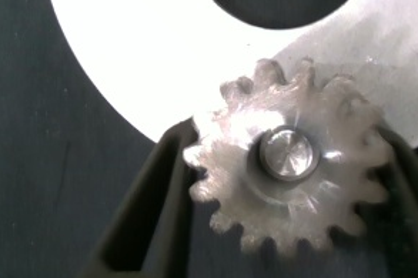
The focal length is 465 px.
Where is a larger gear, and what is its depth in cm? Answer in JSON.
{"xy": [286, 166], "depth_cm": 10.3}
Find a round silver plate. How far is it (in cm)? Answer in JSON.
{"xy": [114, 50], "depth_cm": 13.7}
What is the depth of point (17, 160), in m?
0.157
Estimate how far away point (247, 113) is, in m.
0.102
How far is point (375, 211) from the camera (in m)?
0.141
